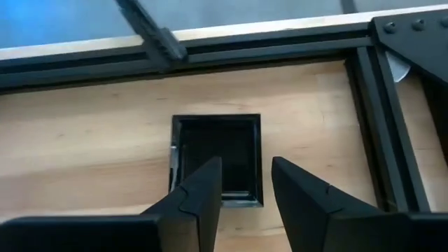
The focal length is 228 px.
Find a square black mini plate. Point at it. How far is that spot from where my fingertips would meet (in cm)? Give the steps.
Where the fingertips would meet: pixel (250, 164), depth ≈ 10.9 cm
Square black mini plate: pixel (217, 151), depth ≈ 16.3 cm
Forward = object depth − fingertip depth = 16.3 − 10.9 = 5.4 cm
Right of the fingertips ≈ -1.8 cm
Down from the fingertips ≈ 0.0 cm
Straight-line distance = √(forward² + right² + down²) = √(5.4² + (-1.8)² + 0.0²) = 5.7 cm
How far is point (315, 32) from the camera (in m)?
0.171
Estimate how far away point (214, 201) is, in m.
0.081
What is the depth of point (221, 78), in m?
0.186
